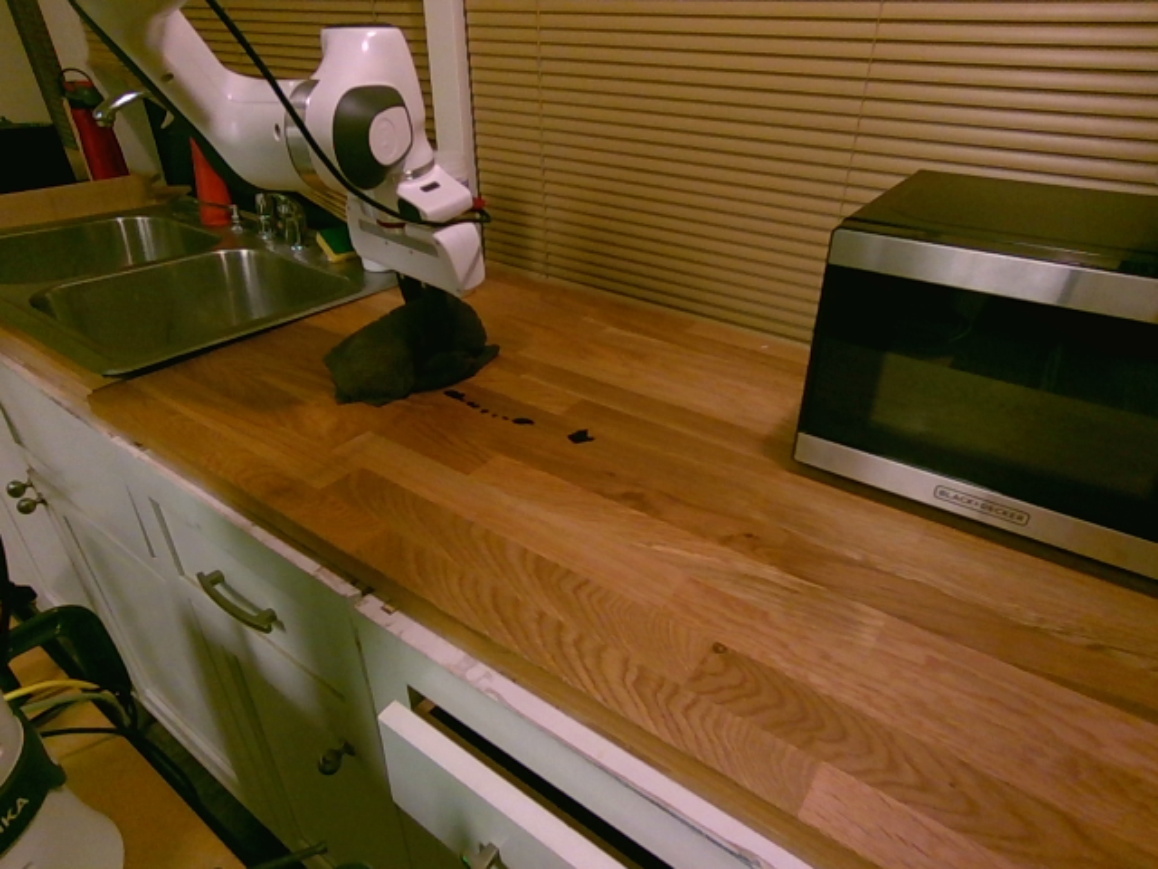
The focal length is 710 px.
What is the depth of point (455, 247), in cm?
72.4
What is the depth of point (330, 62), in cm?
62.0
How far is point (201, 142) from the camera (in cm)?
62.3
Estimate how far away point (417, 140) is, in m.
0.71
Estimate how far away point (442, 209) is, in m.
0.71
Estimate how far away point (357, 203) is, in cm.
79.9
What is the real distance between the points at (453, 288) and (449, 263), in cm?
3.4
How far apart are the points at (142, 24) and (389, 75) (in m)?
0.21
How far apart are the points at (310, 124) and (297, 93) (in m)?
0.03
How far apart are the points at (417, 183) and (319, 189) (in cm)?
10.7
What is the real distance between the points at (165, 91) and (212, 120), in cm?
4.5
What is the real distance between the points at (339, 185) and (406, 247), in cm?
14.6
